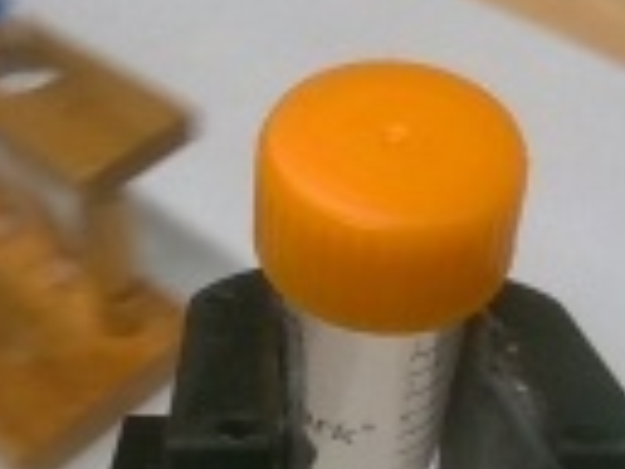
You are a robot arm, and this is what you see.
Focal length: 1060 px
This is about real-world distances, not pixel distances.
I want to know how far the spot at pixel 554,36 is from the spot at pixel 383,153. -> Approximately 39.2 cm.
I want to know how far the spot at pixel 310,246 is from the spot at pixel 285,212. -> Approximately 0.3 cm.
I want to know how far the spot at pixel 466,192 is from the spot at pixel 441,256. -> Approximately 0.4 cm.
